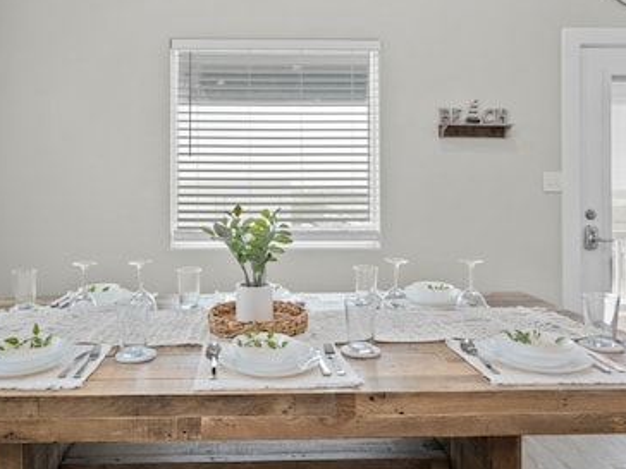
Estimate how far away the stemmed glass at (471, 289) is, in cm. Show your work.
Endpoints: (470, 259), (473, 309)
Physical size: about 17.5 cm
Apparent size = sqrt((473 - 470)^2 + (309 - 259)^2) = 50 px
Focal length: about 580 px
Distance from the camera = focal length * physical size / apparent size = 580 * 17.5 / 50 = 203.0 cm
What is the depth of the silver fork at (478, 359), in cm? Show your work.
Endpoints: (462, 337), (494, 375)
Physical size: about 12.9 cm
Apparent size = sqrt((494 - 462)^2 + (375 - 337)^2) = 50 px
Distance from the camera = focal length * physical size / apparent size = 580 * 12.9 / 50 = 149.6 cm
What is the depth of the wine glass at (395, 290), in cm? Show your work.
Endpoints: (396, 257), (394, 308)
Physical size: about 18.5 cm
Apparent size = sqrt((396 - 394)^2 + (308 - 257)^2) = 51 px
Distance from the camera = focal length * physical size / apparent size = 580 * 18.5 / 51 = 210.4 cm
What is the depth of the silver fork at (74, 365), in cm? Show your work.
Endpoints: (62, 379), (94, 347)
Physical size: about 11.2 cm
Apparent size = sqrt((94 - 62)^2 + (379 - 347)^2) = 45 px
Distance from the camera = focal length * physical size / apparent size = 580 * 11.2 / 45 = 144.4 cm
